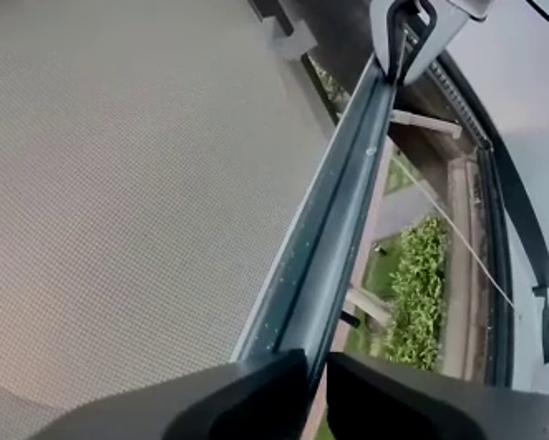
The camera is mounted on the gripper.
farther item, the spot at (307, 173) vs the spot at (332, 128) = The spot at (332, 128).
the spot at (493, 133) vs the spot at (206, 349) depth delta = 10.5 centimeters.
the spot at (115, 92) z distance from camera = 27.6 centimeters.
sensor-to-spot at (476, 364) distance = 25.5 centimeters.
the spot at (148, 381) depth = 27.5 centimeters.
